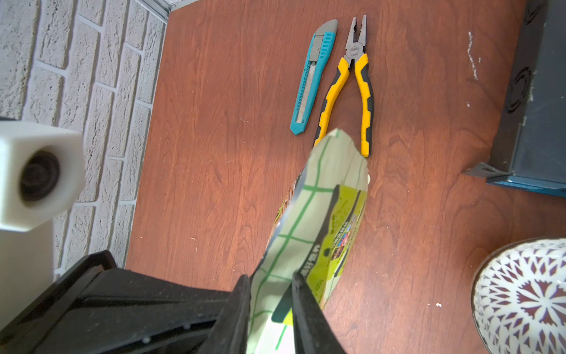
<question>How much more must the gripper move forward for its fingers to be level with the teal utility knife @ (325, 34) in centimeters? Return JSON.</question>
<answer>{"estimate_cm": 29}</answer>
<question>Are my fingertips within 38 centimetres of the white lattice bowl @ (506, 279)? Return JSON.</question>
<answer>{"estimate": true}</answer>
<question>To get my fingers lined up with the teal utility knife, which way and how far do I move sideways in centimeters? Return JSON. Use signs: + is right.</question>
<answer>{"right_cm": 8}</answer>
